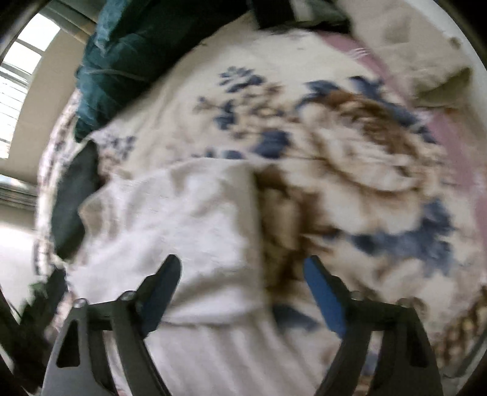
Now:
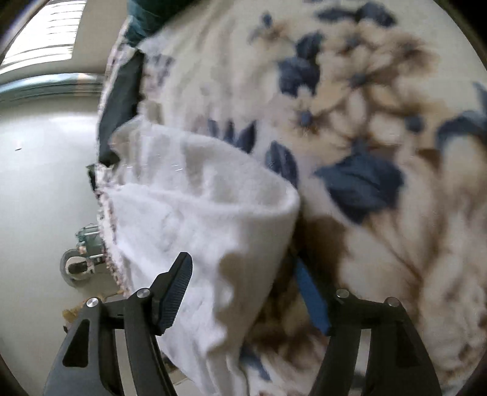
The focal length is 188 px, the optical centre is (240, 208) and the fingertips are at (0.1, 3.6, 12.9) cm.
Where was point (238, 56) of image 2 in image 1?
[189, 122]
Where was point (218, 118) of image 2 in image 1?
[186, 156]
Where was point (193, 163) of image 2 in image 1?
[177, 181]
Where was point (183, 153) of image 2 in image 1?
[169, 179]
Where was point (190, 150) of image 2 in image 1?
[176, 172]
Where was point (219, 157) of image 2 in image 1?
[197, 165]
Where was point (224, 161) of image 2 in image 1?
[201, 165]
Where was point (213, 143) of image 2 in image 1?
[191, 161]
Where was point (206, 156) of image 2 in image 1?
[187, 171]
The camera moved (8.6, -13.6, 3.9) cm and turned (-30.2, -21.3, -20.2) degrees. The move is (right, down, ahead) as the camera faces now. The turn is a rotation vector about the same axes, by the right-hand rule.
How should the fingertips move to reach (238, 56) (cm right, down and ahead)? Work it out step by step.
Same point in image 1: (189, 122)
Lens distortion: too large to triangulate
Estimated depth: about 13.9 cm
Right of the camera: about -0.2 cm
Down from the camera: about -14.9 cm
From the fingertips = (right, down, depth) - fingertips = (-0.2, -14.9, 13.9) - (0.1, 3.6, 12.9) = (-0.3, -18.5, 1.0) cm
If I closed now, would that point be between the fingertips? no
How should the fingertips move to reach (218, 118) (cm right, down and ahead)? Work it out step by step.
Same point in image 1: (186, 156)
Lens distortion: small
Without the rotation = (186, 156) rotated by (30.2, 21.3, 20.2) degrees = (302, 10)
Shift in y = 10 - 118 = -108 px
Pixels from centre = 10 - 208 = -198 px
Depth = (focal length * move down - pixels from centre * move ahead) / shift = (188 * (-13.6) - (-198) * 3.9) / (-108) = (-2556.8 - (-772.2)) / (-108) = -1784.6 / (-108) = 16.5 cm
Right of the camera: about -2.1 cm
Down from the camera: about -8.6 cm
From the fingertips = (right, down, depth) - fingertips = (-2.1, -8.6, 16.5) - (0.1, 3.6, 12.9) = (-2.2, -12.2, 3.6) cm
If I closed now, would that point be between the fingertips? no
